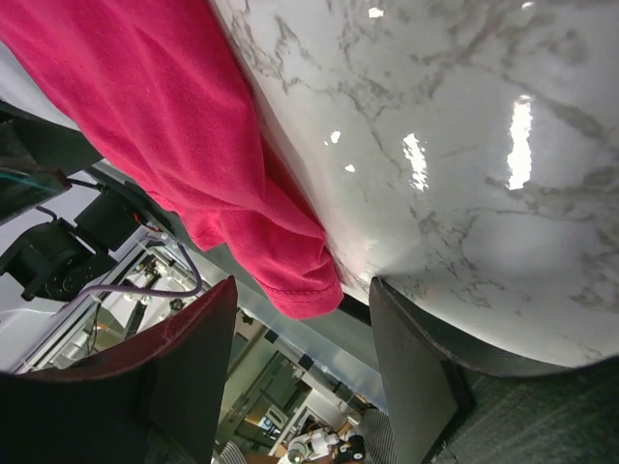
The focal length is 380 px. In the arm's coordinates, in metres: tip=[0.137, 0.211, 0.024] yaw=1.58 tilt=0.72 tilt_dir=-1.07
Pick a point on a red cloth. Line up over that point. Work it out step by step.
Red cloth: at (145, 74)
Where the gripper would land: (315, 270)
Offset right in the image ≈ -0.058 m
Offset up in the image ≈ 0.068 m
Image right, in the arm's axes = (cos(yaw), sin(yaw)) = (cos(1.58), sin(1.58)) = (-0.009, 1.000)
Image up, in the arm's axes = (-sin(yaw), cos(yaw)) = (-1.000, -0.009)
Move = offset right · image right + offset up · image up = -0.058 · (-0.009, 1.000) + 0.068 · (-1.000, -0.009) = (-0.067, -0.059) m
Goal = tip + move = (0.137, 0.211) + (-0.067, -0.059) = (0.070, 0.152) m
Length of the move = √((-0.067)² + (-0.059)²) = 0.089 m
Lined up before the move (within 0.02 m)? 0.089 ≥ 0.02, so no
